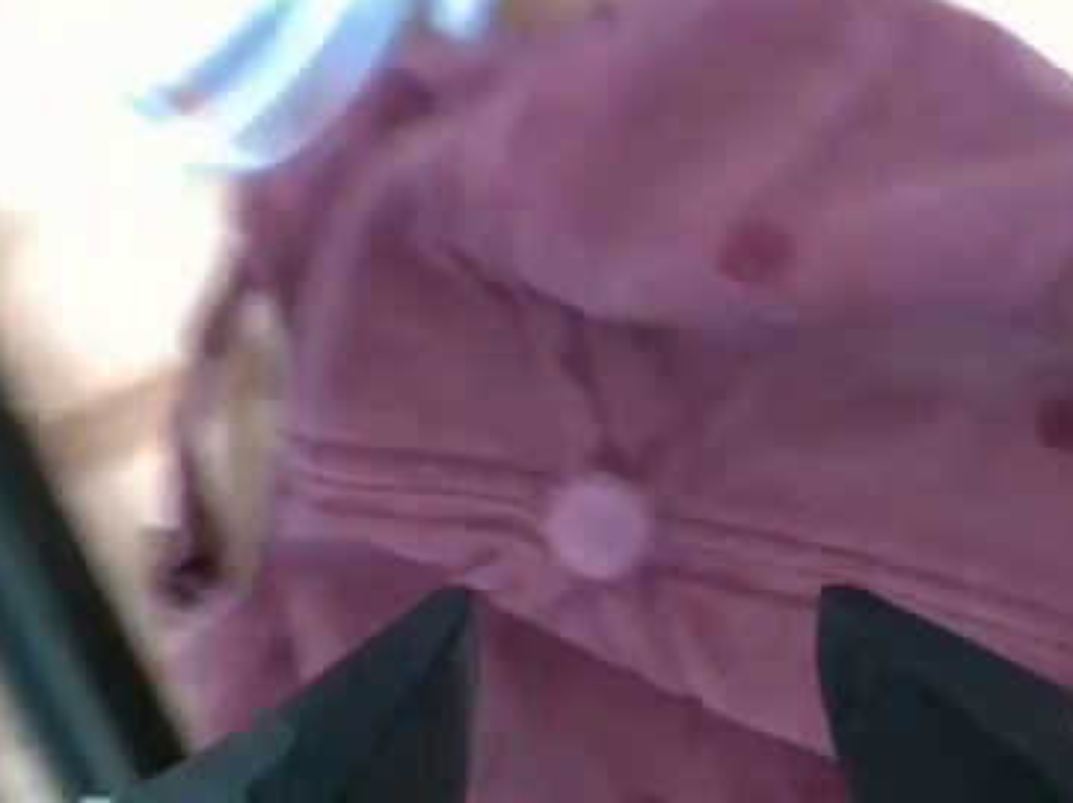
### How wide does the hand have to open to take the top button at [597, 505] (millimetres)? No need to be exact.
Around 16 millimetres across.

